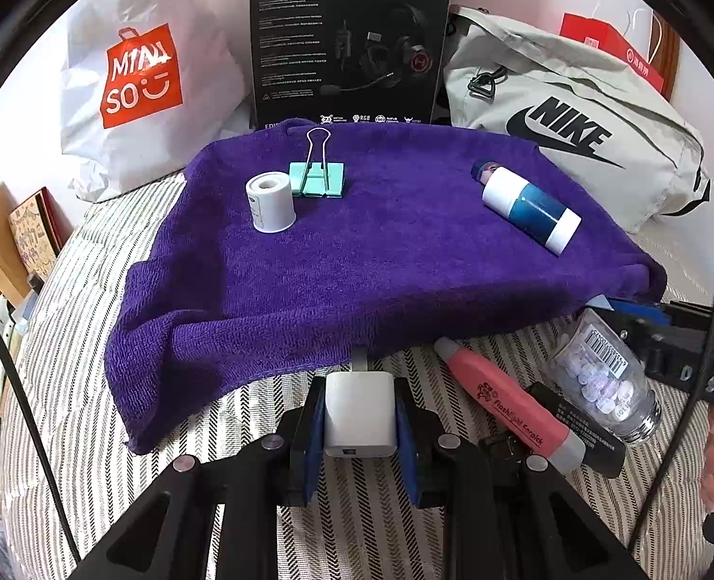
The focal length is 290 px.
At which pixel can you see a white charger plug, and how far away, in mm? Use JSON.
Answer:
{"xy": [359, 413], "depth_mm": 99}

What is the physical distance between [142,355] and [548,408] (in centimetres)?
17.2

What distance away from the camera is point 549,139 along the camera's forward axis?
9.60 inches

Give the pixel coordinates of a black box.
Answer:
(348,52)

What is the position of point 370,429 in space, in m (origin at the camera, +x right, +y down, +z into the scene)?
(0.005, 0.049, 0.095)

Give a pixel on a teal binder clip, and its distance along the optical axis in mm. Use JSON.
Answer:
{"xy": [316, 177], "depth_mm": 206}

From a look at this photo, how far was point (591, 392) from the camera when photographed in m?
0.106

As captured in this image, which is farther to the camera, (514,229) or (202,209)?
(514,229)

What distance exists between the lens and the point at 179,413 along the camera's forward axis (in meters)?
0.104

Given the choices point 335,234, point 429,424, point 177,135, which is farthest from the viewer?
point 177,135

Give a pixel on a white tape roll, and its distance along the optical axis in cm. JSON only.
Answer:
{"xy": [270, 208], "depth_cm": 17.1}

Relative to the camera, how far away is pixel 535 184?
0.249 m

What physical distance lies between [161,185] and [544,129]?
0.417m

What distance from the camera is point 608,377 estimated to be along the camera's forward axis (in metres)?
0.100

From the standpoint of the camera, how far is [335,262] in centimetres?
16.8

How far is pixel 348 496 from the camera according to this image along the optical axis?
9.4cm

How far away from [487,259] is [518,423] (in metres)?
0.109

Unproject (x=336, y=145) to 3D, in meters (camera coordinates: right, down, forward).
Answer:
(-0.018, -0.130, 0.241)

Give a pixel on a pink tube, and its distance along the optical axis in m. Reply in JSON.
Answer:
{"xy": [507, 410], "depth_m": 0.103}

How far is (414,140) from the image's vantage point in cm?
25.2

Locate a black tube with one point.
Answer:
[579,434]

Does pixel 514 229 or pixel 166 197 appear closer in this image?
pixel 514 229

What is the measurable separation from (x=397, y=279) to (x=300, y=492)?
4.81 inches
